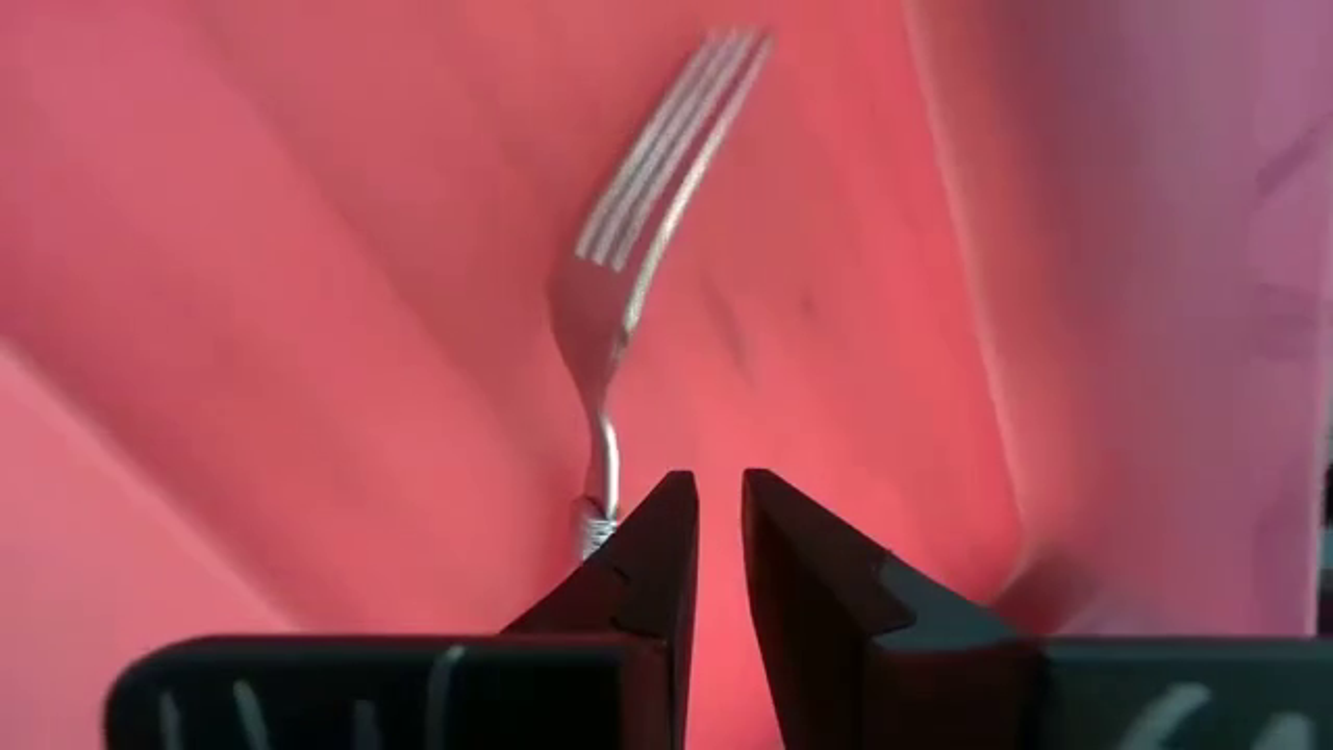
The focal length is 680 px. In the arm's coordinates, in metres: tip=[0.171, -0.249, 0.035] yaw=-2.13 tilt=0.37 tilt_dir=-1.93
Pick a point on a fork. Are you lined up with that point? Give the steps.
Fork: pixel (598, 284)
Spot straight below the gripper: (646, 418)
Error right in the image ≈ -0.010 m
Error up in the image ≈ 0.029 m
Image right, in the arm's axes = (cos(yaw), sin(yaw)) = (cos(-2.13), sin(-2.13)) = (-0.531, -0.848)
Image up, in the arm's axes = (-sin(yaw), cos(yaw)) = (0.848, -0.531)
Move = error right · image right + error up · image up = -0.010 · (-0.531, -0.848) + 0.029 · (0.848, -0.531) = (0.030, -0.007) m
Target = tip + move = (0.171, -0.249) + (0.030, -0.007) = (0.201, -0.256) m
Distance to move = √(0.030² + (-0.007)²) = 0.031 m
Lined up (within 0.02 m)? 0.031 ≥ 0.02, so no
